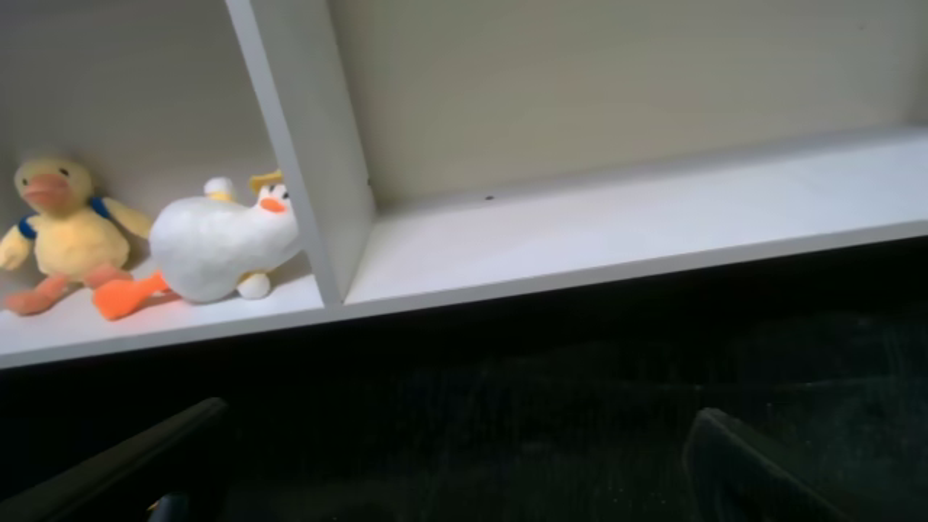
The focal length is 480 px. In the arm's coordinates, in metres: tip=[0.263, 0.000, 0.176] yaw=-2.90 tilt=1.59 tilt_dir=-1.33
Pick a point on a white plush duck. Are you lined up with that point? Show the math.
White plush duck: pixel (224, 241)
Going straight down, the gripper lands: below the picture
Error right in the picture ≈ -0.175 m
Error up in the picture ≈ 0.218 m
Picture right, in the arm's axes = (cos(yaw), sin(yaw)) = (cos(-2.90), sin(-2.90)) = (-0.971, -0.239)
Picture up, in the arm's axes = (-sin(yaw), cos(yaw)) = (0.239, -0.971)
Move = error right × picture right + error up × picture up = -0.175 × (-0.971, -0.239) + 0.218 × (0.239, -0.971) = (0.222, -0.170) m
Goal = tip + move = (0.263, 0.000) + (0.222, -0.170) = (0.485, -0.170) m
Distance to move = √(0.222² + (-0.170)²) = 0.280 m
Lined up (within 0.02 m)? 0.280 ≥ 0.02, so no
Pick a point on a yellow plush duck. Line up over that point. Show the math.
Yellow plush duck: pixel (79, 241)
Going straight down, the gripper lands: below the picture
Error right in the picture ≈ -0.332 m
Error up in the picture ≈ 0.274 m
Picture right, in the arm's axes = (cos(yaw), sin(yaw)) = (cos(-2.90), sin(-2.90)) = (-0.971, -0.239)
Picture up, in the arm's axes = (-sin(yaw), cos(yaw)) = (0.239, -0.971)
Move = error right × picture right + error up × picture up = -0.332 × (-0.971, -0.239) + 0.274 × (0.239, -0.971) = (0.388, -0.187) m
Goal = tip + move = (0.263, 0.000) + (0.388, -0.187) = (0.651, -0.187) m
Distance to move = √(0.388² + (-0.187)²) = 0.431 m
Lined up before the move (within 0.02 m)? 0.431 ≥ 0.02, so no
